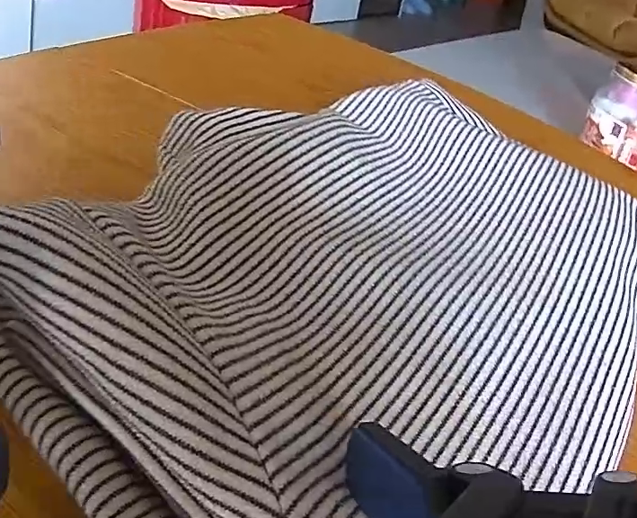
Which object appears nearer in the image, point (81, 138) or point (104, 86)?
point (81, 138)

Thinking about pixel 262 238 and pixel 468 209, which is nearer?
pixel 262 238

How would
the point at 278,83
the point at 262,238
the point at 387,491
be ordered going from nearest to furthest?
the point at 387,491 → the point at 262,238 → the point at 278,83

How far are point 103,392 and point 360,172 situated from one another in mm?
161

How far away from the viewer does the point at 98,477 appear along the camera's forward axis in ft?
0.495

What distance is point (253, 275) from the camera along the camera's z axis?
8.56 inches

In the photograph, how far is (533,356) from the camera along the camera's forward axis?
0.219 metres

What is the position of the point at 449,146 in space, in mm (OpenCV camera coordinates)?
(65, -54, 322)

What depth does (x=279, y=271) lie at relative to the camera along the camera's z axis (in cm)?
22.2

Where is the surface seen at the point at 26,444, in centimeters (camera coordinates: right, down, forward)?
(-8.4, 5.5, 17.8)

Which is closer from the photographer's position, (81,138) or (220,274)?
(220,274)

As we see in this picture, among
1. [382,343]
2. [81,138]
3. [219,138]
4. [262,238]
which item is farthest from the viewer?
[81,138]

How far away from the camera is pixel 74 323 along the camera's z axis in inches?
6.38

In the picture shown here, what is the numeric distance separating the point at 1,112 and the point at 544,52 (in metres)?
1.395

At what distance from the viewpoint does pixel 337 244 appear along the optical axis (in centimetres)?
24.1

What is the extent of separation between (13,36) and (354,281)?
1.734 meters

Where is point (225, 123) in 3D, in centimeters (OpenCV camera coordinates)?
(-3.8, -5.6, 27.2)

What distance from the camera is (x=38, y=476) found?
6.74 inches

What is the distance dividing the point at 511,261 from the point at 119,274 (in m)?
0.158

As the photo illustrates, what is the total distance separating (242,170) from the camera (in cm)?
25.5

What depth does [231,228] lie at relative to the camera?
9.20 inches

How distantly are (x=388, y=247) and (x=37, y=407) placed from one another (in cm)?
13.9

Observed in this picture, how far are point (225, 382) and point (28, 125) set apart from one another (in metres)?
0.244
